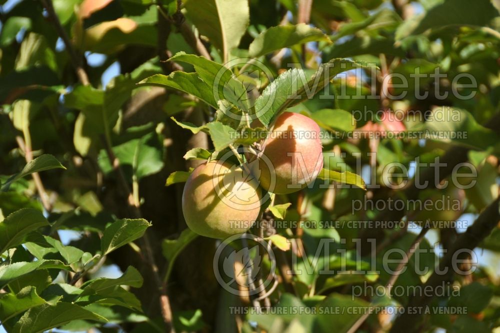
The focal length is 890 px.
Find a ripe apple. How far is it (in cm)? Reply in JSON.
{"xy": [290, 155], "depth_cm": 71.5}
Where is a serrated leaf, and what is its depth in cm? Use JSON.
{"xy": [284, 39], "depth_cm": 80.1}
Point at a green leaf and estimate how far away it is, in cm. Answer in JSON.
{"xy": [297, 88], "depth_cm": 70.8}
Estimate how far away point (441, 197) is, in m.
1.139
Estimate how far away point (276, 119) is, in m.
0.728
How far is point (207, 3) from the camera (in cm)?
81.6
